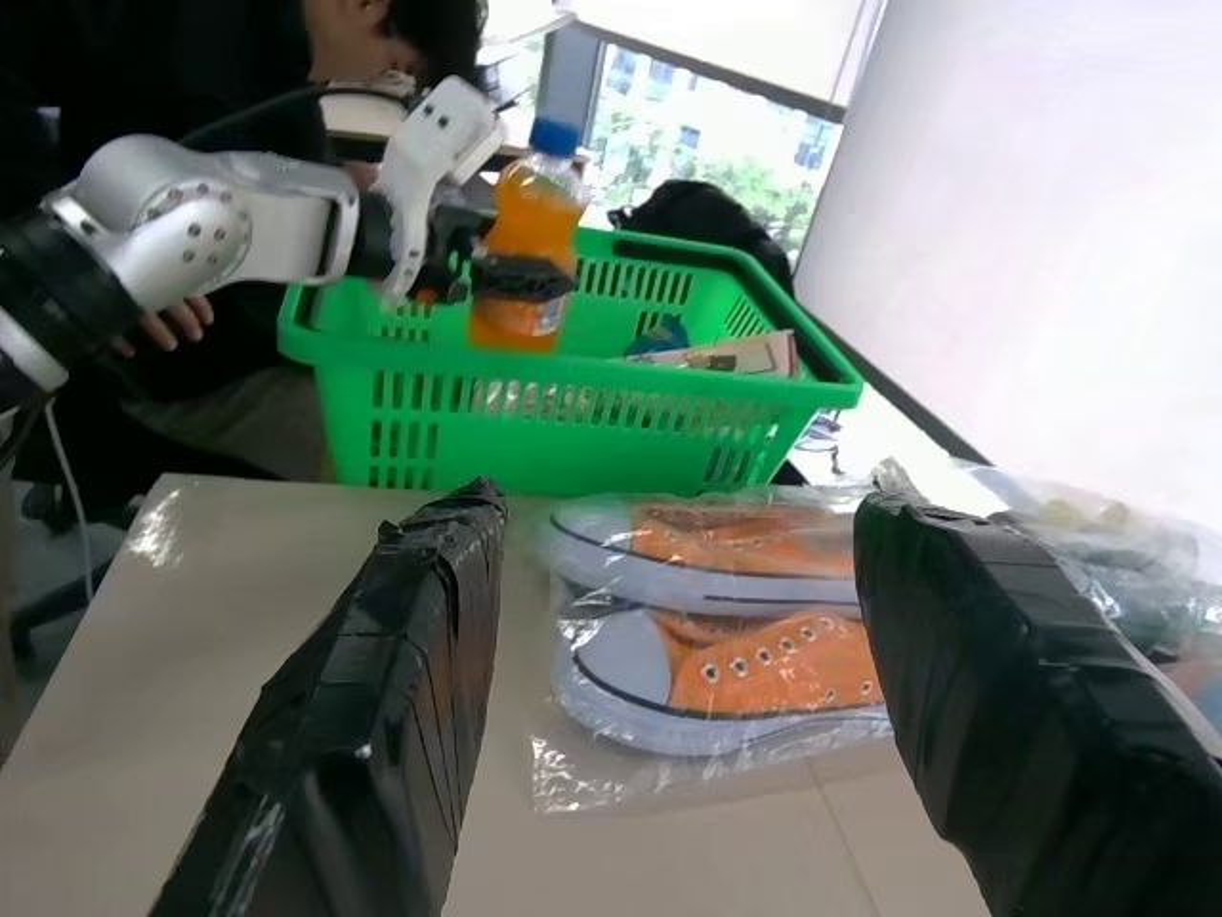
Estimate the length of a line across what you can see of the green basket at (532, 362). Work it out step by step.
Real span ≈ 37.9 cm
Opposite edges: (316, 366), (843, 358)
Span in the image = √((843 - 316)² + (366 - 358)²) = 527 px
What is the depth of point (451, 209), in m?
0.439
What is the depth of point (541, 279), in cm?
50.2
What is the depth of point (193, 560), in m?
0.432
